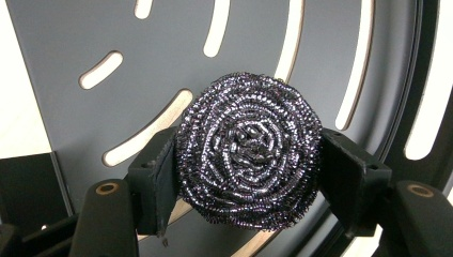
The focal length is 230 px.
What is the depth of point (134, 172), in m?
0.065
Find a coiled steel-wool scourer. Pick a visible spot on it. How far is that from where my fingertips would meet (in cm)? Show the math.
Where the fingertips would meet: pixel (246, 144), depth ≈ 11.4 cm
Coiled steel-wool scourer: pixel (249, 133), depth ≈ 7.1 cm
Ahead = object depth - fingertip depth = 7.1 - 11.4 = -4.3 cm
Right of the fingertips ≈ -0.3 cm
Down from the fingertips ≈ -0.6 cm
Distance = √(ahead² + right² + down²) = √((-4.3)² + (-0.3)² + (-0.6)²) = 4.4 cm
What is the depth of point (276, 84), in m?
0.079
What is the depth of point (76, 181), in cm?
11.8
